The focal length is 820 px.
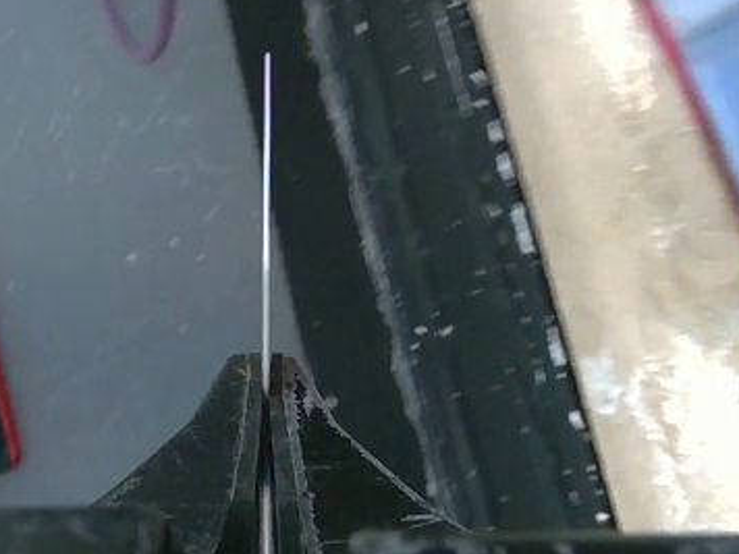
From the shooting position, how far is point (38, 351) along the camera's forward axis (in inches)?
18.58

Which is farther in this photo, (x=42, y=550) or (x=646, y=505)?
(x=646, y=505)

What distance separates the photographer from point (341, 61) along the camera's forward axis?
1.100 feet

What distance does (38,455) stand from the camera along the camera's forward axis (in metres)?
0.48

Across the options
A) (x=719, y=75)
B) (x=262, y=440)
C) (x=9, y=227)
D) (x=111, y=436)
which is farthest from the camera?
(x=9, y=227)

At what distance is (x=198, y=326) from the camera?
39.0 centimetres

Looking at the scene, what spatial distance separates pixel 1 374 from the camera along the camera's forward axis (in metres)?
0.50

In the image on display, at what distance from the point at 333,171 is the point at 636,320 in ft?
0.43

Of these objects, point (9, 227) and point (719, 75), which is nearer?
point (719, 75)

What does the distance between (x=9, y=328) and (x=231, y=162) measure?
0.22m

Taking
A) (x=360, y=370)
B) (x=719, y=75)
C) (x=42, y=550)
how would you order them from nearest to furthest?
(x=42, y=550)
(x=719, y=75)
(x=360, y=370)

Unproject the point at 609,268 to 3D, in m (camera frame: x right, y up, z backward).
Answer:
(0.079, 0.003, -0.283)

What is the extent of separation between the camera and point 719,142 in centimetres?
25.4

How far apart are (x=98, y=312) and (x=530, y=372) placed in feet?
0.81

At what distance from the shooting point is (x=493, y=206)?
30.2 centimetres

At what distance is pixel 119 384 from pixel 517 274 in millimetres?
234

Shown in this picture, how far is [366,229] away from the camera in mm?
330

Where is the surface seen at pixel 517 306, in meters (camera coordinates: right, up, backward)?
(0.052, -0.010, -0.299)

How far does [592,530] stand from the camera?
3.5 cm

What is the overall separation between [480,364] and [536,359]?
0.02 m

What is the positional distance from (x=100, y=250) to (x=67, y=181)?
0.159 ft

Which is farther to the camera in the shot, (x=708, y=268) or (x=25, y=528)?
(x=708, y=268)

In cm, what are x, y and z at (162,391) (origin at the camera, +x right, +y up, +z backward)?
(-10.5, -5.8, -40.7)
